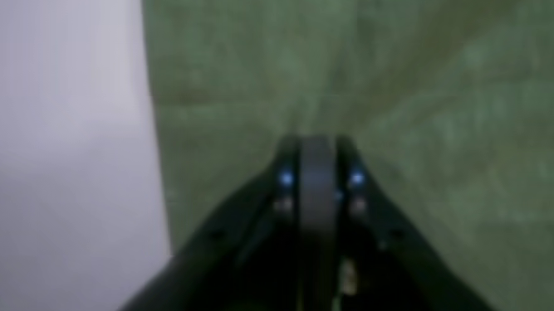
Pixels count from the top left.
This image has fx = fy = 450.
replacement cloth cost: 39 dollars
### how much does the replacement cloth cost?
39 dollars

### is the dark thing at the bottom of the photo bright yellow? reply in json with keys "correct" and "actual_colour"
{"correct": false, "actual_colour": "black"}

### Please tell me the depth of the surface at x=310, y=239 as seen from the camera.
The camera depth at the surface at x=310, y=239 is 9.4cm.

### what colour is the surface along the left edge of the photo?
pale greyish lavender

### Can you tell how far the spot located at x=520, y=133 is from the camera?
The photo places the spot located at x=520, y=133 at a depth of 13.1cm.

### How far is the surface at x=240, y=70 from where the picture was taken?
As far as I can tell, the surface at x=240, y=70 is 13.7cm from the camera.

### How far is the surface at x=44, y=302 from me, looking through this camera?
Seen from the camera, the surface at x=44, y=302 lies at a depth of 14.1cm.

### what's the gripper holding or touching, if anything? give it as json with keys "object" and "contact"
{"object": "possibly the green cloth-like material", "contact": "unclear, the view is too blurry to tell"}

